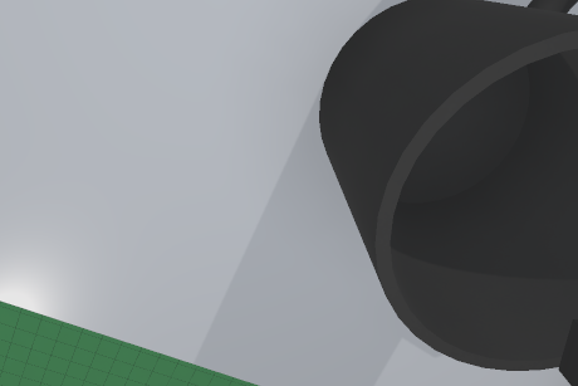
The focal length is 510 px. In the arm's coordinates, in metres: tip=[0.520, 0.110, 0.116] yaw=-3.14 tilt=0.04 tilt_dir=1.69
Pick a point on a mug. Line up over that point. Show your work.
Mug: pixel (510, 165)
Where the gripper would land: (263, 147)
Offset right in the image ≈ 0.086 m
Offset up in the image ≈ -0.004 m
Image right, in the arm's axes = (cos(yaw), sin(yaw)) = (cos(-3.14), sin(-3.14)) = (-1.000, -0.002)
Image up, in the arm's axes = (-sin(yaw), cos(yaw)) = (0.002, -1.000)
Move = offset right * image right + offset up * image up = 0.086 * (-1.000, -0.002) + (-0.004) * (0.002, -1.000) = (-0.086, 0.004) m
Goal = tip + move = (0.520, 0.110) + (-0.086, 0.004) = (0.434, 0.114) m
Length of the move = sqrt((-0.086)^2 + 0.004^2) = 0.086 m
Lined up before moving (within 0.02 m)? 0.086 >= 0.02, so no
